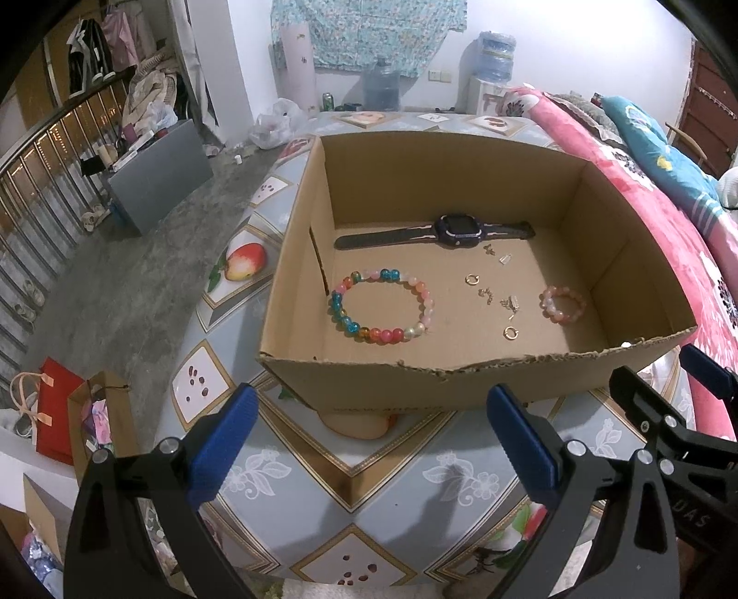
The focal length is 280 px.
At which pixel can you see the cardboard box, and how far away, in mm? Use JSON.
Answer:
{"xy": [461, 387], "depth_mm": 151}

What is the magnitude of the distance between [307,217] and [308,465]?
19.7 centimetres

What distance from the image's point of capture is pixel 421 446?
0.669ft

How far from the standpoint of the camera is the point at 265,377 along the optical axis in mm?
239

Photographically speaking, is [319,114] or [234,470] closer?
[234,470]

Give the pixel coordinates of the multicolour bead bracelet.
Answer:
[382,306]

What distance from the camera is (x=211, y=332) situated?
26.5 centimetres

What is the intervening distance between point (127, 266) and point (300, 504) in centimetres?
145.7

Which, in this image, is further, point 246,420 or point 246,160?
point 246,160

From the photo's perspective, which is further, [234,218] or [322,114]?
[234,218]

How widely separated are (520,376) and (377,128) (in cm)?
52.9

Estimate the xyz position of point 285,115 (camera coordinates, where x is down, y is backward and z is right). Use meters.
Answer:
(-1.224, -1.414, -0.526)

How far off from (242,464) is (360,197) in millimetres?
287

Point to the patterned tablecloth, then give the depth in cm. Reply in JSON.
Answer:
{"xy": [396, 483], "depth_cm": 19.0}

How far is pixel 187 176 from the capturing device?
1.15 metres

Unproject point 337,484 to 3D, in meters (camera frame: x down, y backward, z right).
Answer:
(0.136, -0.191, -0.025)

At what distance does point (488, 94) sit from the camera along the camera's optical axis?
4.438ft

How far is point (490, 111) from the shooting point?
4.777 ft

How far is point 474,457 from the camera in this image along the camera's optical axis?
195mm

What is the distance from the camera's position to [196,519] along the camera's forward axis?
1.64 inches
